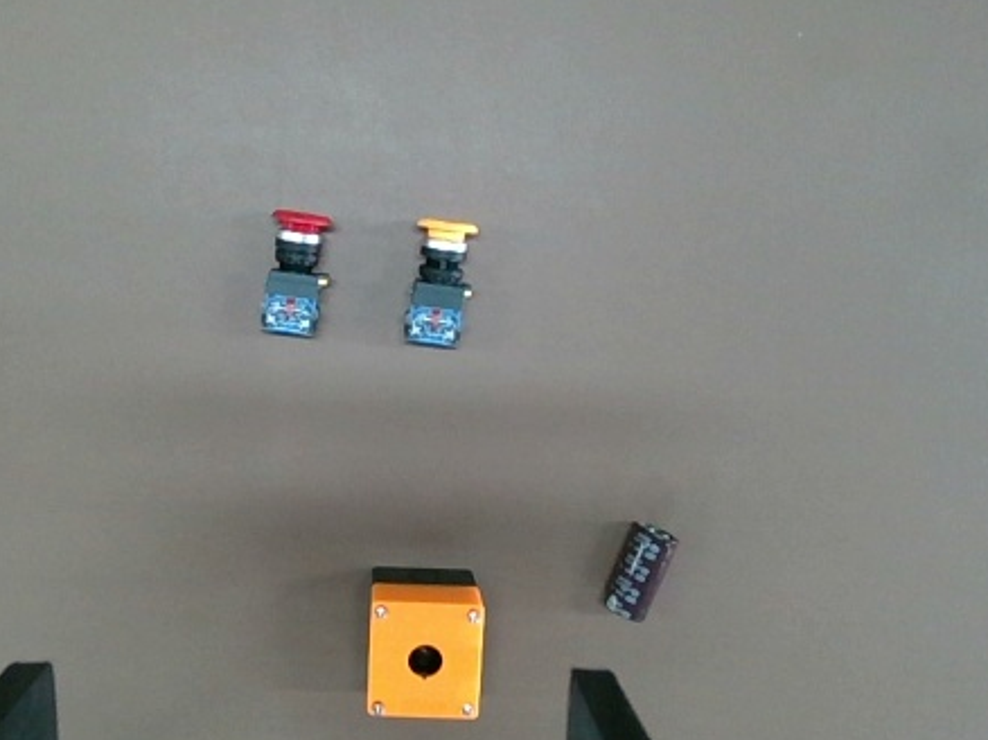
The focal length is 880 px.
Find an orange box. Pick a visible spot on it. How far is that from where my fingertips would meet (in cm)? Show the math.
Where the fingertips would meet: at (320, 691), depth ≈ 16.4 cm
Orange box: at (425, 612), depth ≈ 55.2 cm
Ahead = object depth - fingertip depth = 55.2 - 16.4 = 38.8 cm
Right of the fingertips ≈ 4.1 cm
Down from the fingertips ≈ 9.1 cm
Distance = √(ahead² + right² + down²) = √(38.8² + 4.1² + 9.1²) = 40.1 cm
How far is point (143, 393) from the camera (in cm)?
59.4
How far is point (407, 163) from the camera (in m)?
0.571
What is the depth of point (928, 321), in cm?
58.4
